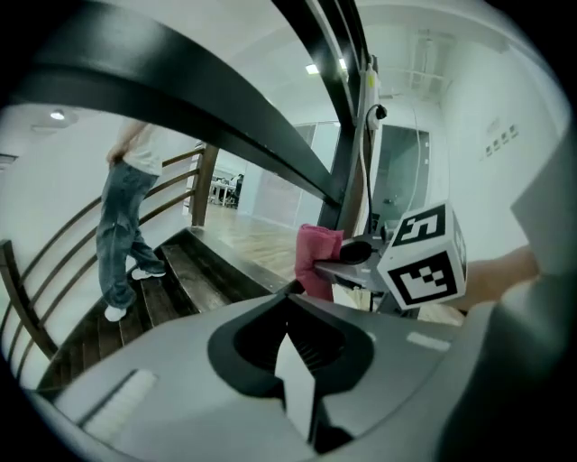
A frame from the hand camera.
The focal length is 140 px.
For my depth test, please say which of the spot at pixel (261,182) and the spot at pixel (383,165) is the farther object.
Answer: the spot at pixel (261,182)
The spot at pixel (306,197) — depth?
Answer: about 2.4 m
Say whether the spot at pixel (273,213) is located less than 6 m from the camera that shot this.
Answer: yep
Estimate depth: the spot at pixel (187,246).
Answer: about 0.9 m
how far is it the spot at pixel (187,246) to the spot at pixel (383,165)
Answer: about 2.9 m
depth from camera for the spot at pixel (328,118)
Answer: about 2.1 m
